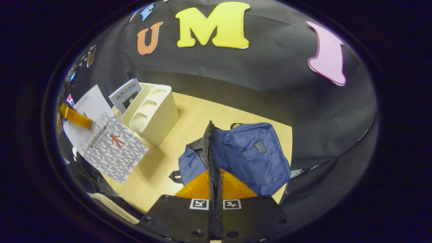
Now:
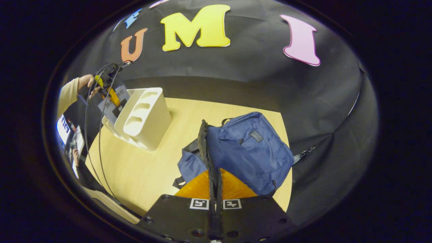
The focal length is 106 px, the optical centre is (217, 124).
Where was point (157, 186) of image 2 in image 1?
[153, 179]
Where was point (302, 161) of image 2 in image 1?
[301, 177]
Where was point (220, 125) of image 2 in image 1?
[227, 128]
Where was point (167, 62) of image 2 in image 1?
[181, 59]
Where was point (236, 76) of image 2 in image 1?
[251, 82]
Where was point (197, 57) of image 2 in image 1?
[212, 57]
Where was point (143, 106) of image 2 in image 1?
[151, 103]
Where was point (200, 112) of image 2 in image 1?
[209, 113]
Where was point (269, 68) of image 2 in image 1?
[288, 79]
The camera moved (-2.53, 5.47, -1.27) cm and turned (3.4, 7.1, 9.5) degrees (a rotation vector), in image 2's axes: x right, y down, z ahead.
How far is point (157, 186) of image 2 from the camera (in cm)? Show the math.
Same point in image 1: (153, 179)
Lens distortion: too large to triangulate
Depth by eye ≈ 28.1 cm
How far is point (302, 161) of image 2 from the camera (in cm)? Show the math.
Same point in image 1: (301, 177)
Lens distortion: too large to triangulate
Depth by eye ≈ 51.6 cm
